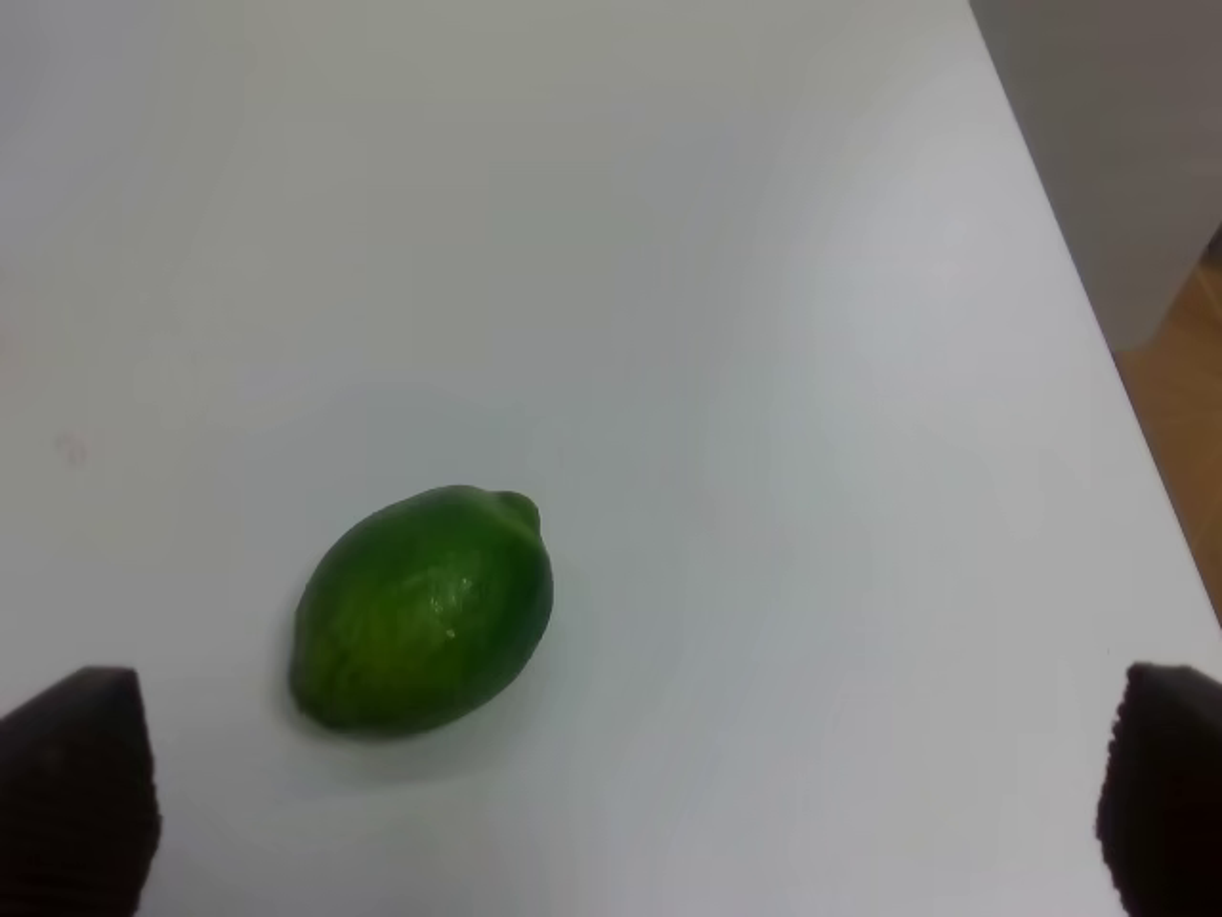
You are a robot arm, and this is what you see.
### Is the lime small enough across to fit a 2 inches opening?
No

### Camera distance of the lime in inches? A rough figure will do.
About 13 inches

